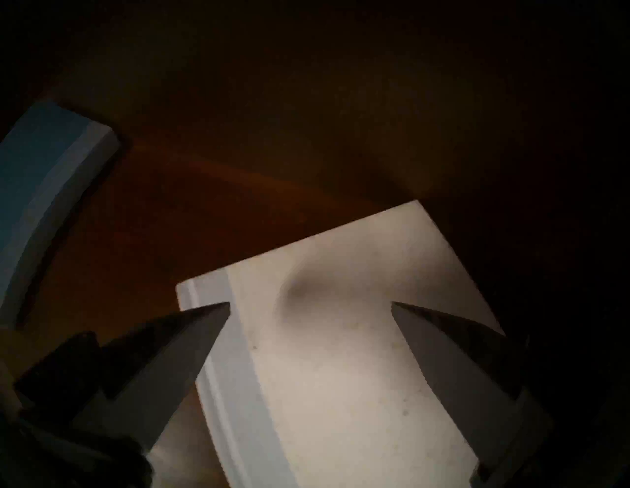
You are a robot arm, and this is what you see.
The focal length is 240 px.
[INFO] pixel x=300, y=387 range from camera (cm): 13.1
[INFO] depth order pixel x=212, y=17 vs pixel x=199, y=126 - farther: pixel x=199, y=126
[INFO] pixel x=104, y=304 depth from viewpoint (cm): 16.9
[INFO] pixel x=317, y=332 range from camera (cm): 14.5
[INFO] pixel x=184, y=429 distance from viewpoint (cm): 13.4
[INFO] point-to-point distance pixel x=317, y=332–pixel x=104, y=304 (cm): 17.3
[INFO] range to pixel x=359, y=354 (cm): 13.9
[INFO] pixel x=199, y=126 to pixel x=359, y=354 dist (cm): 21.9
